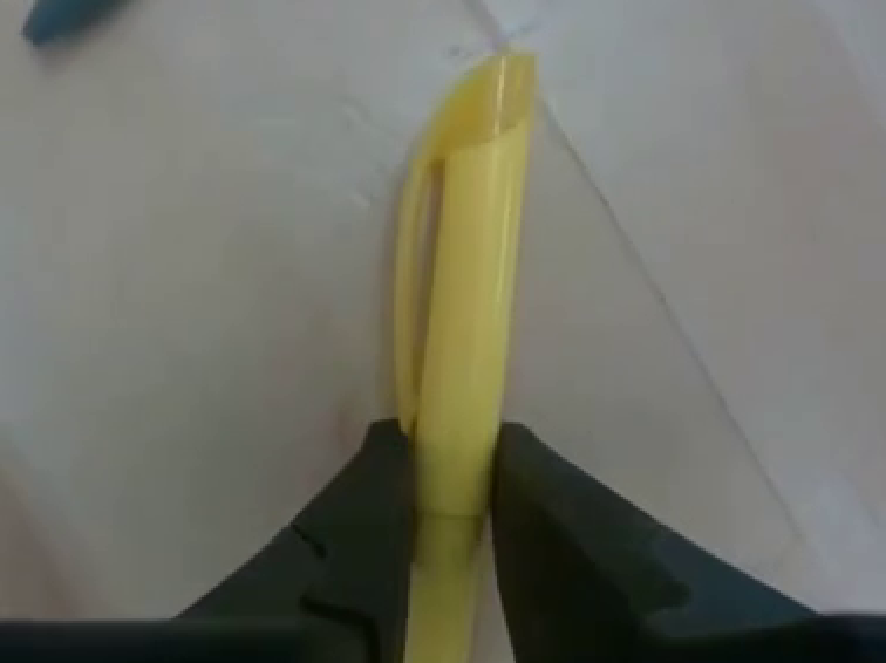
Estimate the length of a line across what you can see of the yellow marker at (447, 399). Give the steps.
Real size ≈ 1.3 cm
Edges: (396, 394), (501, 405)
Size in pixels = √((501 − 396)² + (405 − 394)²) = 106 px
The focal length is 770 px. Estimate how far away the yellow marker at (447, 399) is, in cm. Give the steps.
Distance from the camera = focal length × real size / size in pixels = 770 × 1.3 / 106 = 9.4 cm
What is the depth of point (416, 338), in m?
0.094
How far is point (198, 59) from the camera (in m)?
0.088
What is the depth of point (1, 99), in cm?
8.7
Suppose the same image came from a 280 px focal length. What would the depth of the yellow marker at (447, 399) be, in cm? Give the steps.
Distance from the camera = focal length × real size / size in pixels = 280 × 1.3 / 106 = 3.4 cm
